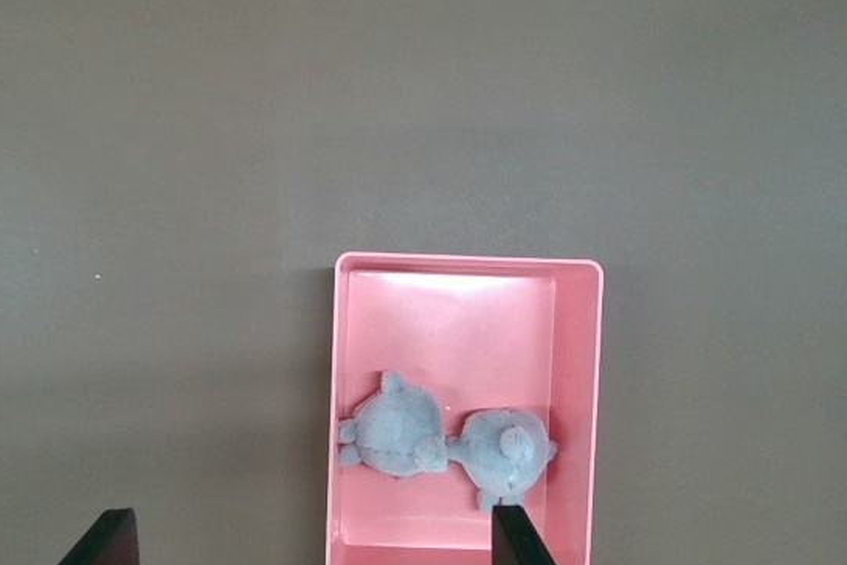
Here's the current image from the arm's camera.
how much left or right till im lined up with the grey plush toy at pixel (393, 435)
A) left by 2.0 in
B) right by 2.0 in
B
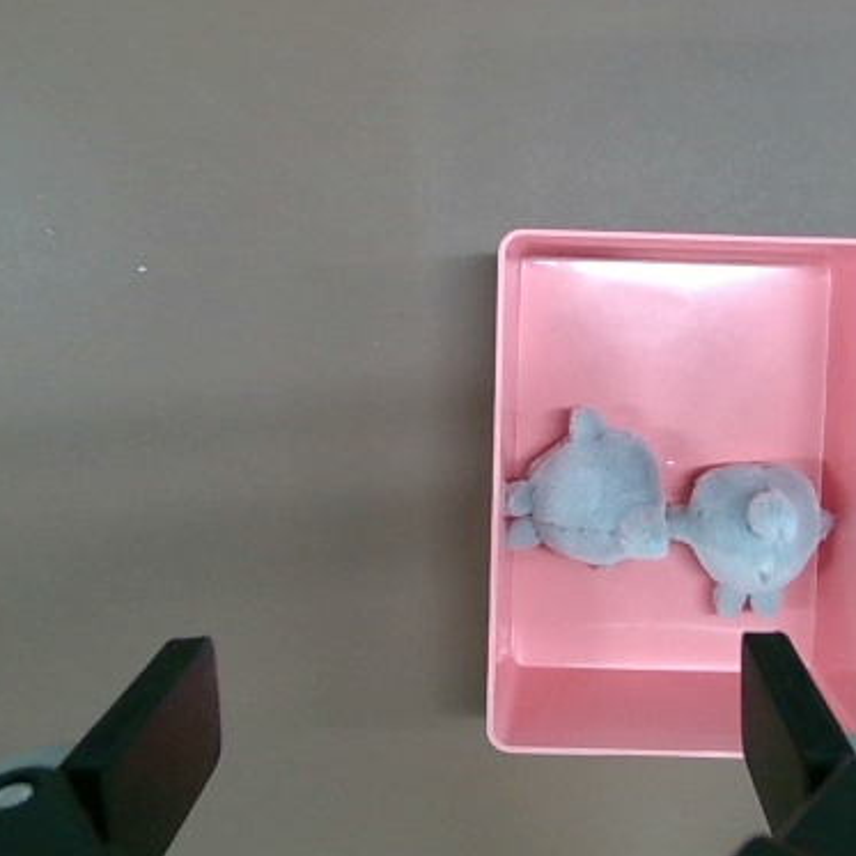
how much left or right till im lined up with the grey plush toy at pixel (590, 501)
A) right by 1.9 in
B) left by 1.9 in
A
